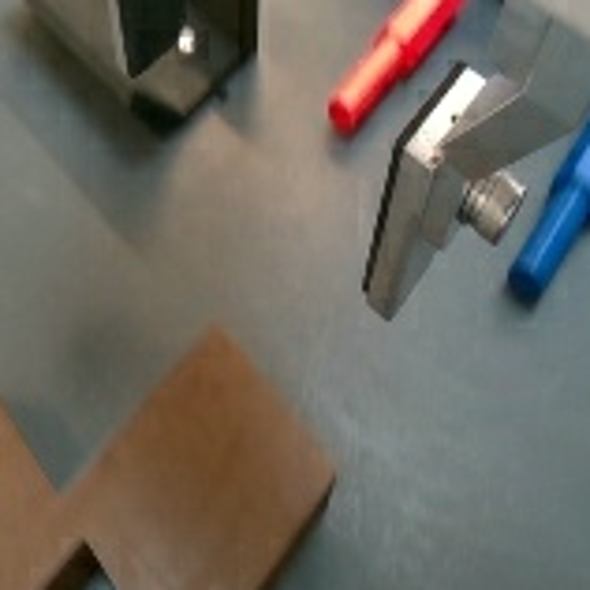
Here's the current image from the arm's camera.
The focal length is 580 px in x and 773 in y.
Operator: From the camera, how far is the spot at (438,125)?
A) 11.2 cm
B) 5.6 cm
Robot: A
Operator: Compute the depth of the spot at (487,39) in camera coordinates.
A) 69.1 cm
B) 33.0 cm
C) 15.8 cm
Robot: B
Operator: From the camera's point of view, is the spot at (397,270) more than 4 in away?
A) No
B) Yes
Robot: B
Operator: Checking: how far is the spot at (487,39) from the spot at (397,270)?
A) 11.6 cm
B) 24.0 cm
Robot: B
